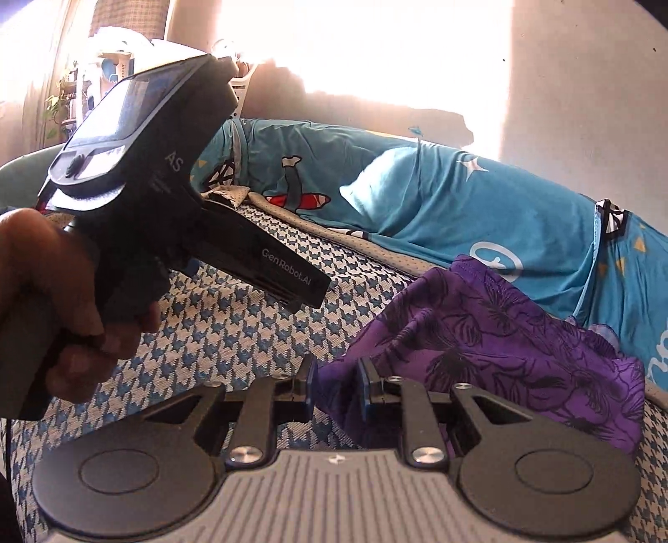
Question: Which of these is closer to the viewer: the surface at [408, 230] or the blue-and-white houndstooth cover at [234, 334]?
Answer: The nearer to the camera, of the surface at [408, 230] and the blue-and-white houndstooth cover at [234, 334], is the blue-and-white houndstooth cover at [234, 334].

